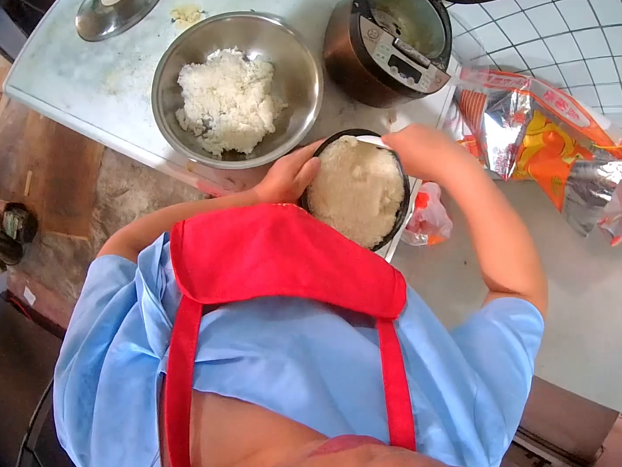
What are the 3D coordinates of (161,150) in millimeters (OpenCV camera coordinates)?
(-279, -150, 429)

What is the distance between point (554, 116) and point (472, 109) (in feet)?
0.799

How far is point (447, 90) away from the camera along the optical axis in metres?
0.611

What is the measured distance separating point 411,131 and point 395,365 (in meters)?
0.251

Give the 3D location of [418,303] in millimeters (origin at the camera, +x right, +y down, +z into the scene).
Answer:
(100, 66, 235)

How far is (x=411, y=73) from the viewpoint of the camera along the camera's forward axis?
1.179 feet

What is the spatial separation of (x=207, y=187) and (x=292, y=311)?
0.344 metres

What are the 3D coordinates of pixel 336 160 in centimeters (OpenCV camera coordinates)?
(3.8, -11.4, 41.4)

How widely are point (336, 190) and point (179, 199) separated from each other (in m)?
1.010

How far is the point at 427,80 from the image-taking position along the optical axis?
373mm

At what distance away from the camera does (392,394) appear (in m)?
0.165

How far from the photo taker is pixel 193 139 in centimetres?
41.5

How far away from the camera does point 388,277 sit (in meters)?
0.249

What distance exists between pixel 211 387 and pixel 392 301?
0.528ft

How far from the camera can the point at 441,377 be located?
0.594 ft

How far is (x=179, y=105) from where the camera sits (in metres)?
0.386

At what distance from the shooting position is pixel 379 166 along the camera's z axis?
43.7cm
